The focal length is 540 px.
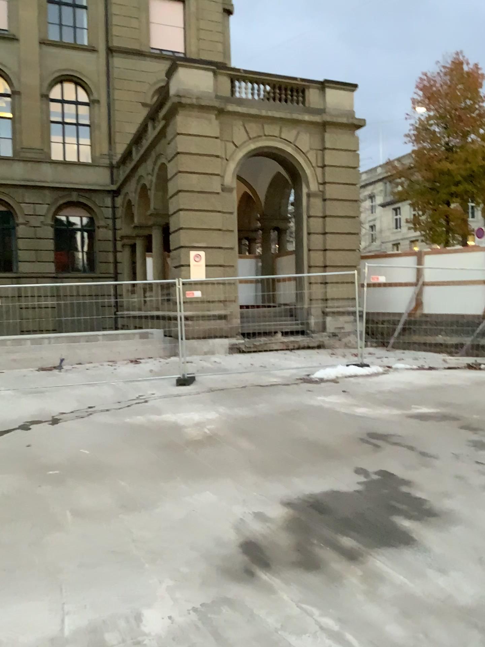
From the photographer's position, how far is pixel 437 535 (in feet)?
10.9

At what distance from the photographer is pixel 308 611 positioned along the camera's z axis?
8.53ft

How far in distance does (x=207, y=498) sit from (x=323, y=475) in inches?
41.0

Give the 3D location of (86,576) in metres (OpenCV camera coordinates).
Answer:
(-0.88, 1.46, 3.02)

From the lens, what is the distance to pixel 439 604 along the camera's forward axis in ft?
8.57

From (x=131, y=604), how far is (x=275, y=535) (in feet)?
3.44

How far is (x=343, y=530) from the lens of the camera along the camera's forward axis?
11.3ft

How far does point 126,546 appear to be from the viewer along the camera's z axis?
3.38 metres

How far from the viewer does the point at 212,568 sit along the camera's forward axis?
3043 millimetres

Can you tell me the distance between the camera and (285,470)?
15.4 ft

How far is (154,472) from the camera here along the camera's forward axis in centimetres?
477

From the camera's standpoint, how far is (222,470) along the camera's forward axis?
477cm

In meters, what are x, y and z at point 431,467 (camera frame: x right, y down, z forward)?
(1.63, 1.29, 4.59)

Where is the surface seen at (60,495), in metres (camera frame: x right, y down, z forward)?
(-1.45, 1.43, 4.30)
